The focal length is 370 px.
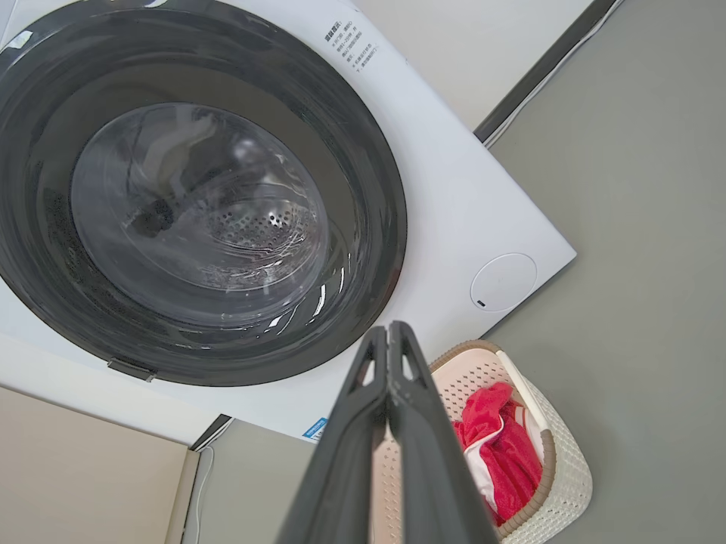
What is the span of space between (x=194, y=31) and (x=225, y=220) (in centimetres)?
23.6

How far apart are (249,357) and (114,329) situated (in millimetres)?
189

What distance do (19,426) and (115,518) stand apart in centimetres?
45.4

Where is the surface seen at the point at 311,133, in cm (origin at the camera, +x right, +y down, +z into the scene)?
(-5.8, -15.8, 44.5)

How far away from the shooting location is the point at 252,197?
0.536 m

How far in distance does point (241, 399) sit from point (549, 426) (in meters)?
0.517

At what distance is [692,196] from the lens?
0.517m

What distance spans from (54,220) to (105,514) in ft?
4.222

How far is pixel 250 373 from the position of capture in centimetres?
60.2

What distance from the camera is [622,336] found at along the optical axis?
49.5 cm

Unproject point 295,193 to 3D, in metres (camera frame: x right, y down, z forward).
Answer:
(-0.092, -0.107, 0.530)

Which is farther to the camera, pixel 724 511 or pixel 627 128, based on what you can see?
pixel 627 128

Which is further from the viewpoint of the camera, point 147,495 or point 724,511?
point 147,495

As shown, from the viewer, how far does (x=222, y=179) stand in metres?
0.518

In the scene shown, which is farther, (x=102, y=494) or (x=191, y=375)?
(x=102, y=494)

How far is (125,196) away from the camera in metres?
0.494

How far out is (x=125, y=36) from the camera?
1.230 feet

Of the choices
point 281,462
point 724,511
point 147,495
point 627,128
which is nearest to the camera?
point 724,511

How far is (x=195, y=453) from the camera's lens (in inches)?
61.18

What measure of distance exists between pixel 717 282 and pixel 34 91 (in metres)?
0.795

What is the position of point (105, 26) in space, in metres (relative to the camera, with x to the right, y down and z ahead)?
(-0.241, -0.230, 0.369)

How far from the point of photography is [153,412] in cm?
144.4

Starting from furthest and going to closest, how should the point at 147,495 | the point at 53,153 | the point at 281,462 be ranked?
the point at 147,495 > the point at 281,462 > the point at 53,153
